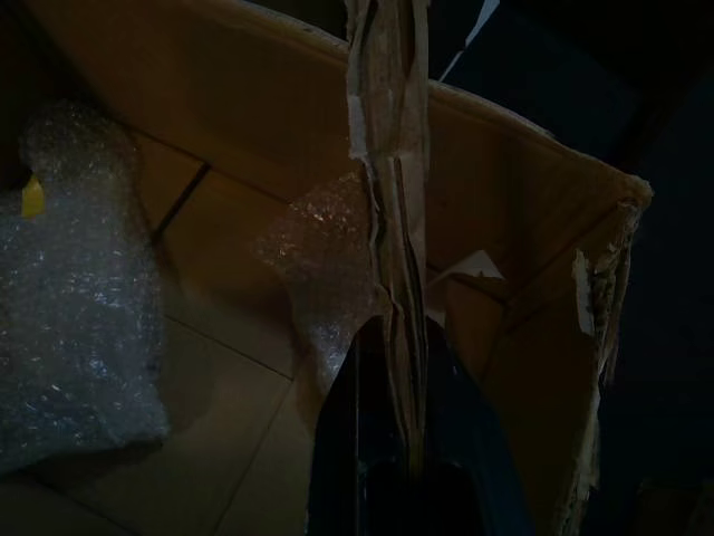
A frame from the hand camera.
What distance separates point 267,42 from the camera (centimetres)? -> 18.1
With point 465,415 as zero, what's the depth of point 594,240 (centimetres)? -> 10.4
Report the point-to-point distance between point 84,49 and point 491,287. (Unit: centimetres) -> 24.9
